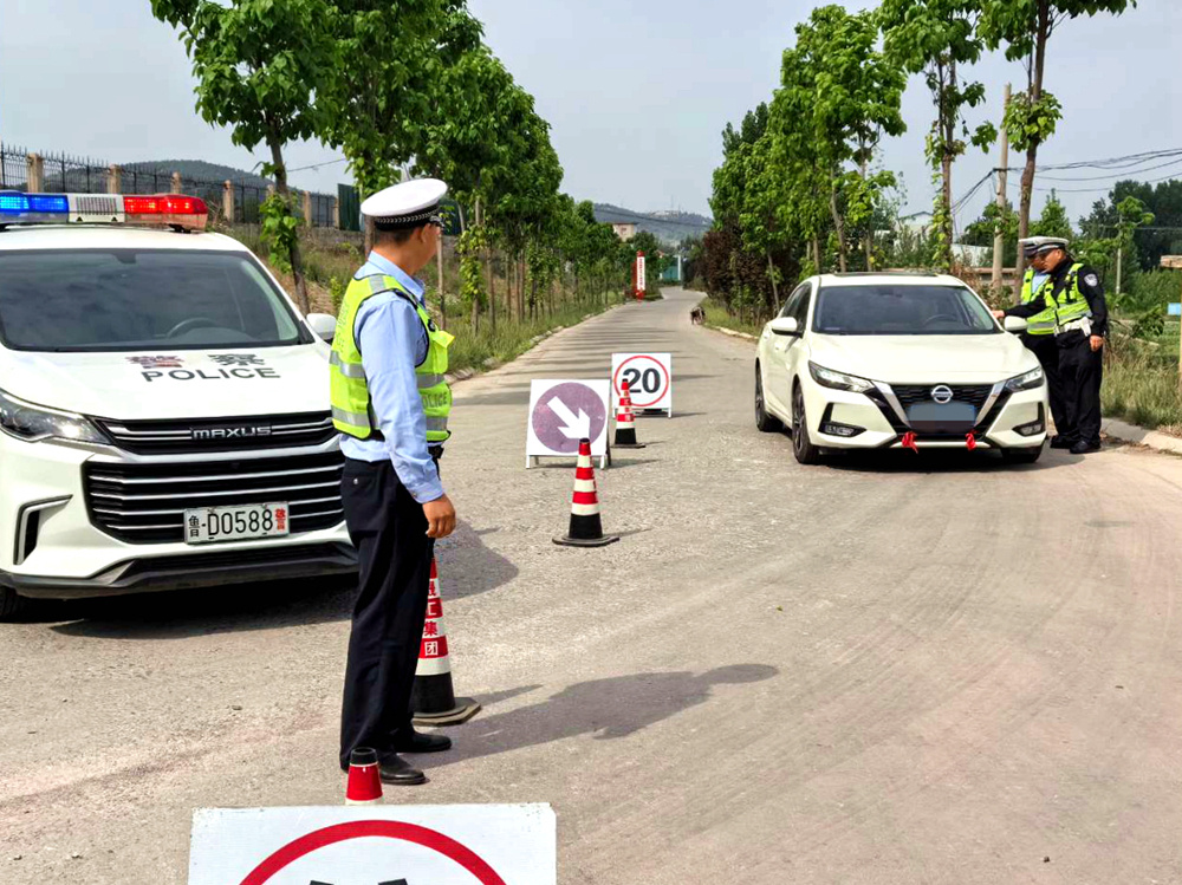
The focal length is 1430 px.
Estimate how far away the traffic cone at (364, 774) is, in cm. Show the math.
Endpoints: (364, 749), (364, 804)
Actual span ≈ 11.1 cm
Span in pixels = 804 - 749 = 55 px
Distance = focal length × actual span / span in pixels = 1430 × 11.1 / 55 = 288.6 cm
